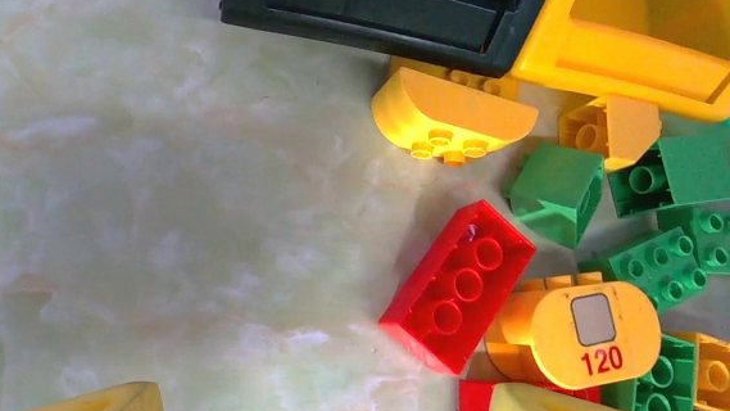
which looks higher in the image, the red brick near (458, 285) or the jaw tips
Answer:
the red brick near (458, 285)
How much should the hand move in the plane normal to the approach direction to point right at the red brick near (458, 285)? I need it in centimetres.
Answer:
right 5.2cm; down 4.7cm
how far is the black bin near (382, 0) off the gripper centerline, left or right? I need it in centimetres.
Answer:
right 2.0cm
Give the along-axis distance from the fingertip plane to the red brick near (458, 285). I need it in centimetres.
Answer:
roughly 9.3cm
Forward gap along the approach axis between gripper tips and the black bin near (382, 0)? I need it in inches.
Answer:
roughly 5.4in
